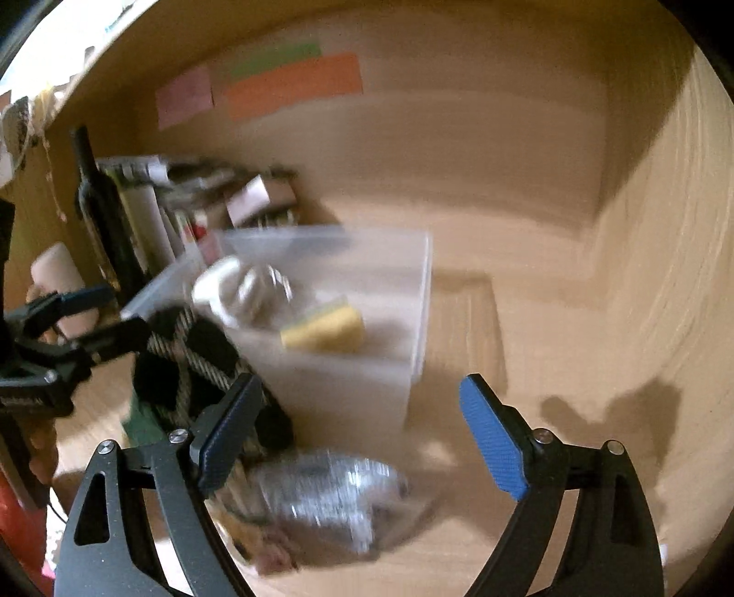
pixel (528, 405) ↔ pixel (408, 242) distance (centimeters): 17.5
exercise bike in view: false
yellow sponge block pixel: (324, 329)
